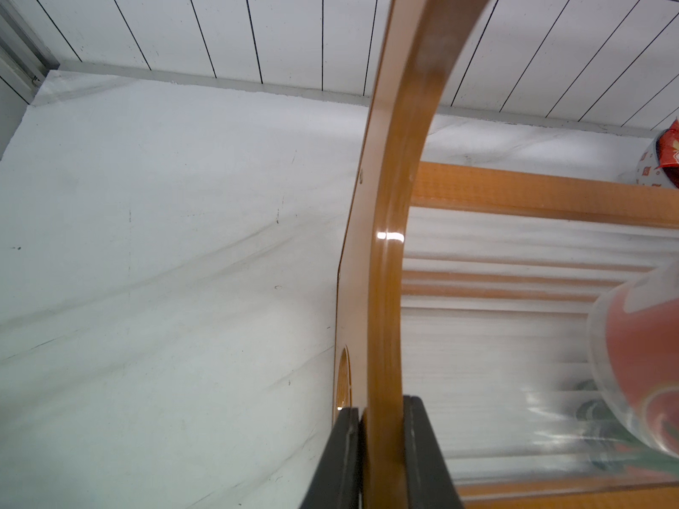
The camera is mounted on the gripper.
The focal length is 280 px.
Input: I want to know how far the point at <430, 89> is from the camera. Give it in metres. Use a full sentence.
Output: Along the camera's viewing axis, the point at <430, 89> is 0.06 m out.
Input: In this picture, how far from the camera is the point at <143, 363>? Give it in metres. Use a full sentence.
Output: Along the camera's viewing axis, the point at <143, 363> is 0.24 m out.
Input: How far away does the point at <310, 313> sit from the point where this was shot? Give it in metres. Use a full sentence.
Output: The range from the camera to the point at <310, 313> is 0.26 m.
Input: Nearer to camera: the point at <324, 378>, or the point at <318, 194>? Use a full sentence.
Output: Of the point at <324, 378> and the point at <318, 194>, nearest the camera position is the point at <324, 378>.
